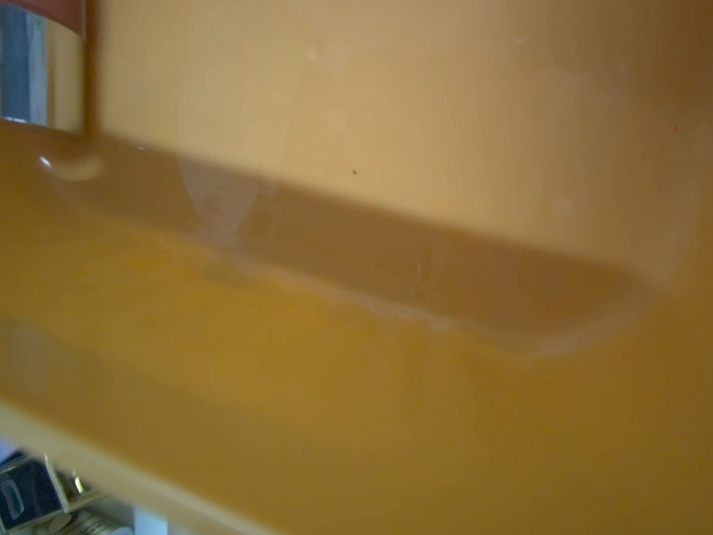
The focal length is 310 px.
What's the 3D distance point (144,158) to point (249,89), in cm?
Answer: 4.7
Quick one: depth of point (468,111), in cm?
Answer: 8.0
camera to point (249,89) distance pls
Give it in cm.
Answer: 10.0
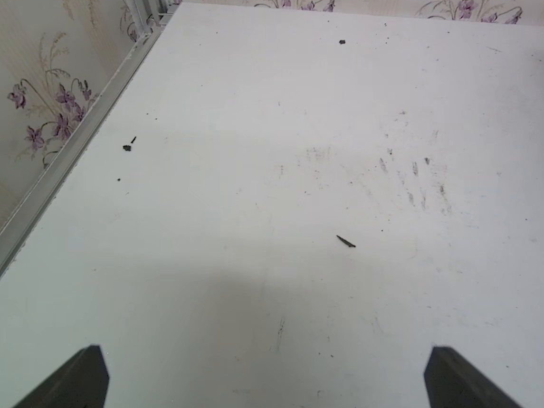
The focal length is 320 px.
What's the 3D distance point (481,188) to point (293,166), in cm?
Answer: 14.5
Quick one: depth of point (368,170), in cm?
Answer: 25.4
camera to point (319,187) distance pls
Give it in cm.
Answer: 24.6
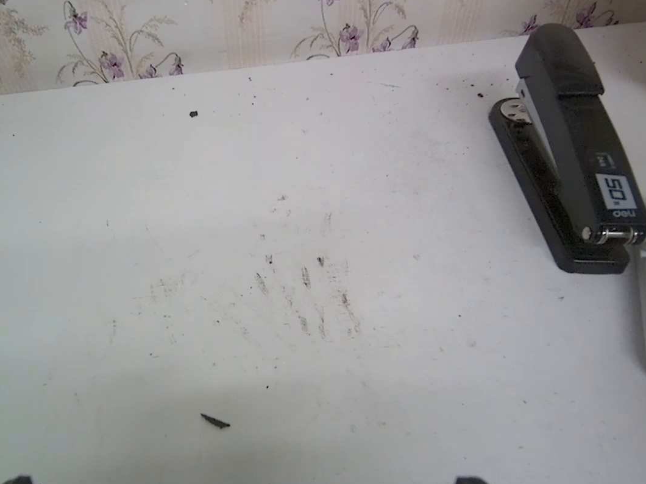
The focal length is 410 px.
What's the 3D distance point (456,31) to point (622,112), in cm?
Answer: 16.7
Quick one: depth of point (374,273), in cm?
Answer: 23.5
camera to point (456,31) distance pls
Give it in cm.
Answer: 44.2
